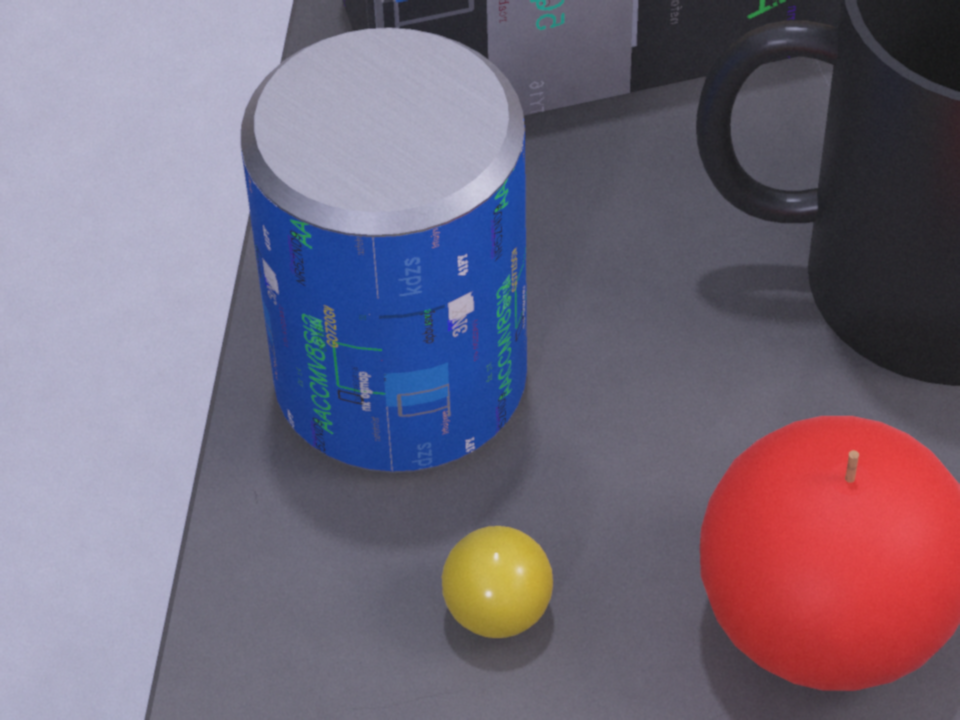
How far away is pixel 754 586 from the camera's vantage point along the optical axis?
619 millimetres

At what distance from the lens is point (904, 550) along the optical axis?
611 mm

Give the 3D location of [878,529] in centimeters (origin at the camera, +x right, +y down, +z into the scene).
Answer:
(9.9, 4.2, 61.1)

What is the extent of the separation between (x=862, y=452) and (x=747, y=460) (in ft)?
0.099

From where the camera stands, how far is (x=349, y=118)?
0.639 m

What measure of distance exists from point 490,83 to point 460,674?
158 millimetres

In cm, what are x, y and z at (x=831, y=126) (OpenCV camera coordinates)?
(9.8, -6.5, 68.8)

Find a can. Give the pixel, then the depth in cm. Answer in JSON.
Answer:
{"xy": [390, 245], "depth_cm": 62.2}

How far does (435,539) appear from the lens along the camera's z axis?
0.689m

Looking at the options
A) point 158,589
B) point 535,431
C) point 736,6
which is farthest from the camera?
point 158,589

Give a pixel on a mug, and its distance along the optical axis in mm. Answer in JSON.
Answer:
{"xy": [867, 175], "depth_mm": 674}

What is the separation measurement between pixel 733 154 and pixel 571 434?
9.3 cm

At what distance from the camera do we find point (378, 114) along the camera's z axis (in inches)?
25.17

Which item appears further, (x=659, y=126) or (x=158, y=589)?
(x=158, y=589)

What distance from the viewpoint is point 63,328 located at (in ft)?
6.310

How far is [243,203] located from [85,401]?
0.749ft

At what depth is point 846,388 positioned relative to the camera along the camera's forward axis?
0.719 meters

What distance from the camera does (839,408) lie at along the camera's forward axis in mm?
715
